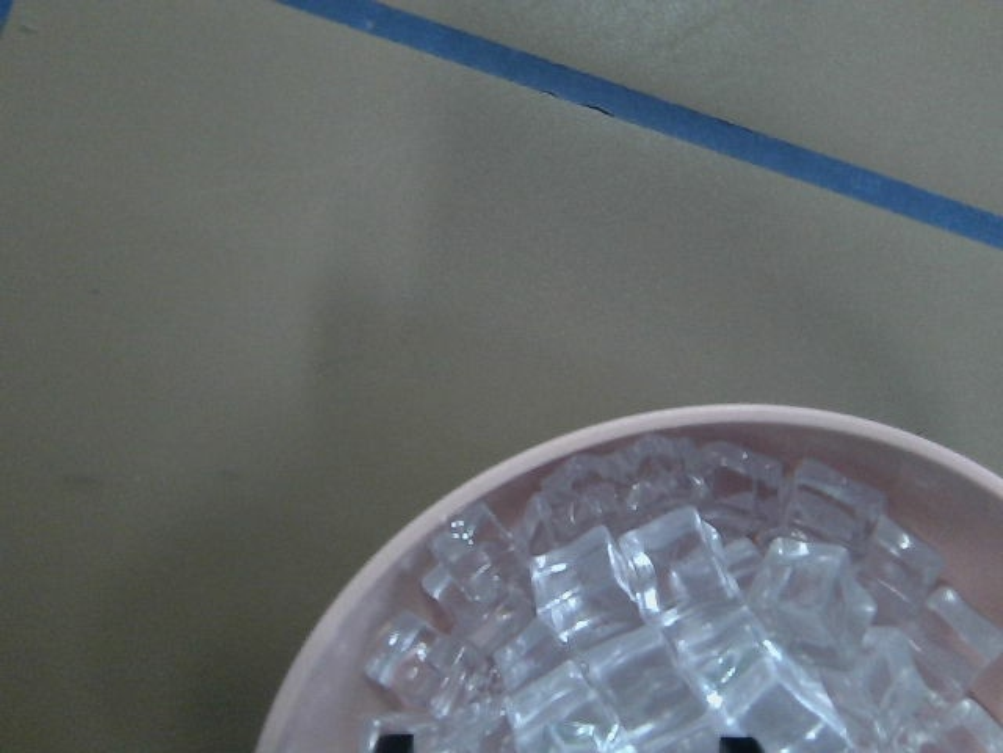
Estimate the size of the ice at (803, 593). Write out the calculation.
True size ≈ 3.1 cm
Edge pixels: (759, 571), (867, 625)
Size in pixels = √((867 - 759)² + (625 - 571)²) = 121 px
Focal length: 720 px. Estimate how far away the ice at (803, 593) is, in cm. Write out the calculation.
Distance from the camera = focal length × true size / size in pixels = 720 × 3.1 / 121 = 18.4 cm
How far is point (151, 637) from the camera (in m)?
0.242
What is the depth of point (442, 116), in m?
0.232
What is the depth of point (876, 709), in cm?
19.0
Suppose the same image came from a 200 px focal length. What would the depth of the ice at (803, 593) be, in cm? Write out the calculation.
Distance from the camera = focal length × true size / size in pixels = 200 × 3.1 / 121 = 5.1 cm
